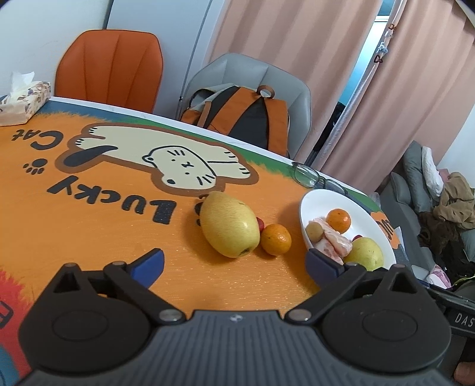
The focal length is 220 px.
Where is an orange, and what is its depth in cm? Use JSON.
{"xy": [276, 240], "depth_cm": 25.6}
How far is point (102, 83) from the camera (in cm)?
73.3
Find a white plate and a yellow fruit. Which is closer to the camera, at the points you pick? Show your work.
White plate: pixel (317, 202), depth ≈ 34.9 cm
Yellow fruit: pixel (230, 227), depth ≈ 21.7 cm
Depths: 21.7 < 34.9
Answer: yellow fruit
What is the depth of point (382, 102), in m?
1.283
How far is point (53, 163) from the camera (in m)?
0.246
